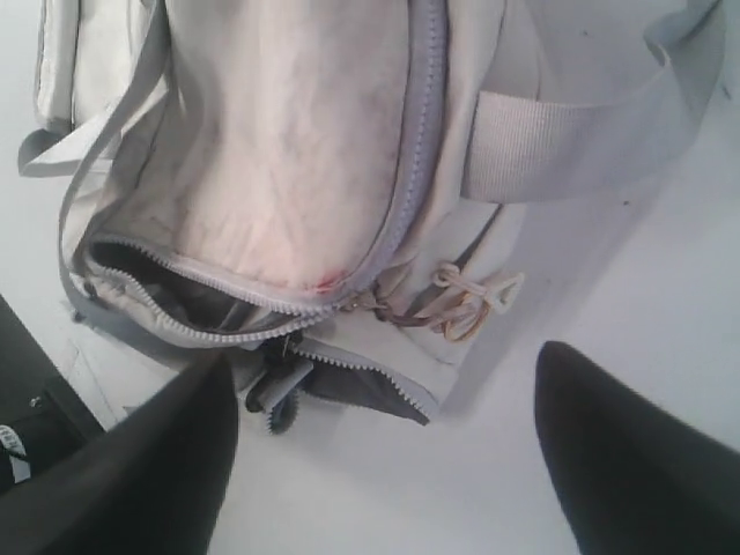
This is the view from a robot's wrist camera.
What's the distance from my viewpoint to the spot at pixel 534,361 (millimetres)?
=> 279 millimetres
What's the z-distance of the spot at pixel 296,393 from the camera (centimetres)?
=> 35.4 centimetres
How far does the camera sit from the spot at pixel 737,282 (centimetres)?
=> 23.4 centimetres
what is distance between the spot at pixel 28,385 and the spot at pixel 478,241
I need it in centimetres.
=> 45.8 centimetres
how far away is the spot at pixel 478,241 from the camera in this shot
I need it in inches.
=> 10.2 inches
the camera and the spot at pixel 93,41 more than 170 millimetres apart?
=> yes
